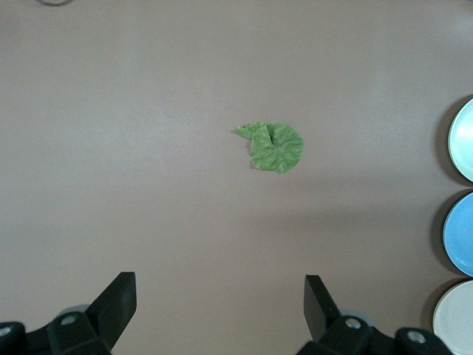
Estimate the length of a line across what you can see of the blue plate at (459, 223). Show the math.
Real size ≈ 14.4 cm
Opposite edges: (458, 202), (458, 268)
Apparent size = 268 − 202 = 66 px
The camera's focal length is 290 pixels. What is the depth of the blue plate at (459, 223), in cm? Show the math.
Depth = focal length × real size / apparent size = 290 × 14.4 / 66 = 63.3 cm
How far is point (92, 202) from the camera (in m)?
0.62
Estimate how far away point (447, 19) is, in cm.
58.3
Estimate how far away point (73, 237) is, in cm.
62.4
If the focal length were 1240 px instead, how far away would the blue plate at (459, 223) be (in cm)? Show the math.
Depth = focal length × real size / apparent size = 1240 × 14.4 / 66 = 270.5 cm
